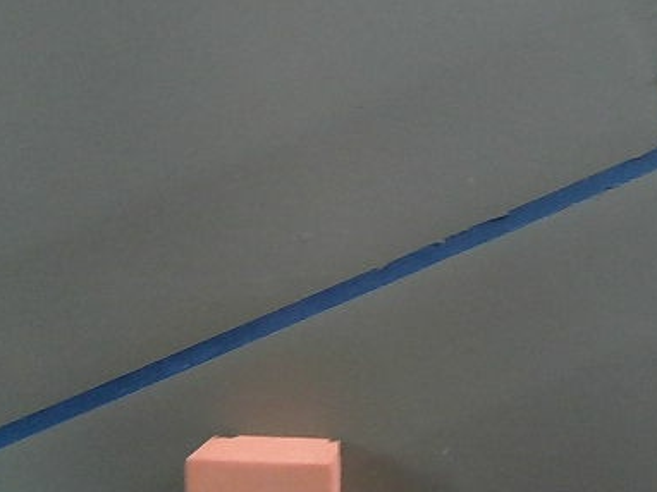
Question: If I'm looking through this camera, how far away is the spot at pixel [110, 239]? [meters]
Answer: 0.401

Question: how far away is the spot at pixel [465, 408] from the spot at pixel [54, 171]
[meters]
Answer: 0.235

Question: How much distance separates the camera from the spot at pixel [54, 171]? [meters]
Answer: 0.404

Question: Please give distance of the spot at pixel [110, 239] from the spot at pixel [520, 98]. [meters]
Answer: 0.214

